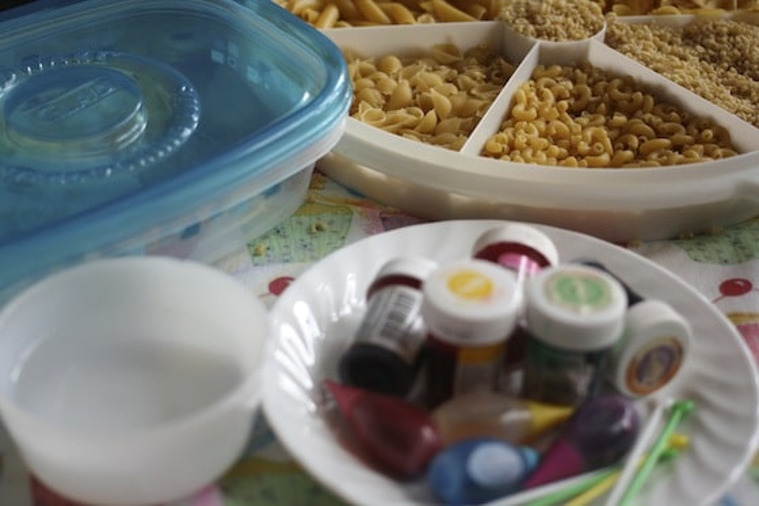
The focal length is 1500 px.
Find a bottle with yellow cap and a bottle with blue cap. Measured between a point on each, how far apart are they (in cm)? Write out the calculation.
Bottle with yellow cap: at (466, 326), depth ~ 51.4 cm
Bottle with blue cap: at (480, 471), depth ~ 51.0 cm
Offset across the image ~ 4.9 cm
Depth offset = 51.4 - 51.0 = 0.4 cm
Distance = sqrt(offset across the image**2 + depth offset**2) = sqrt(4.9**2 + 0.4**2) = 4.9 cm
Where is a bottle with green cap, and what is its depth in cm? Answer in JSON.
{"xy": [571, 333], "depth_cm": 51.4}
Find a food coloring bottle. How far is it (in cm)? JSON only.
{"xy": [525, 265], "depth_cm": 56.3}
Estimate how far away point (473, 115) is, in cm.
71.9
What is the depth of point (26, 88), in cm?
67.9
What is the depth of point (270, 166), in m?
0.607
